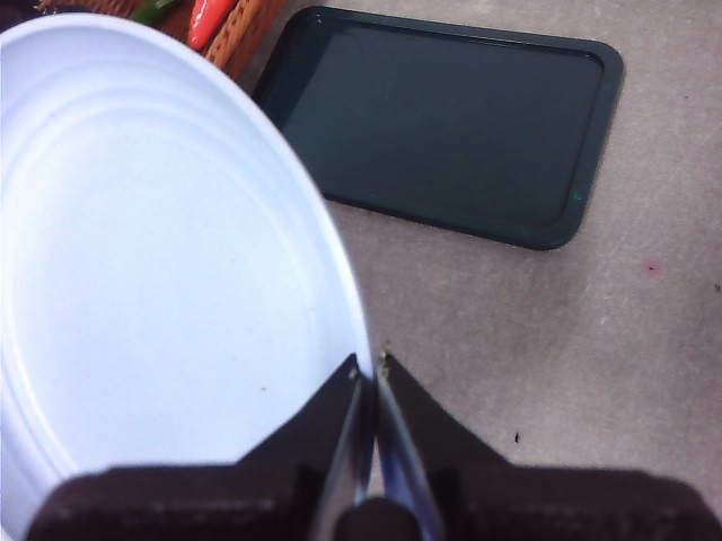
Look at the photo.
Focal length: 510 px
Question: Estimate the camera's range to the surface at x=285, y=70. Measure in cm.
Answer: 42.6 centimetres

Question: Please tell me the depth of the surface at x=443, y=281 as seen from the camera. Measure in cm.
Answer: 34.3 centimetres

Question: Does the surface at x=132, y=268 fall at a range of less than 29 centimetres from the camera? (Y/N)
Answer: Y

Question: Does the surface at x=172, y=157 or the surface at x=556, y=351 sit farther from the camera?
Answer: the surface at x=556, y=351

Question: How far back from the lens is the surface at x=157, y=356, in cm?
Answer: 17.7 centimetres

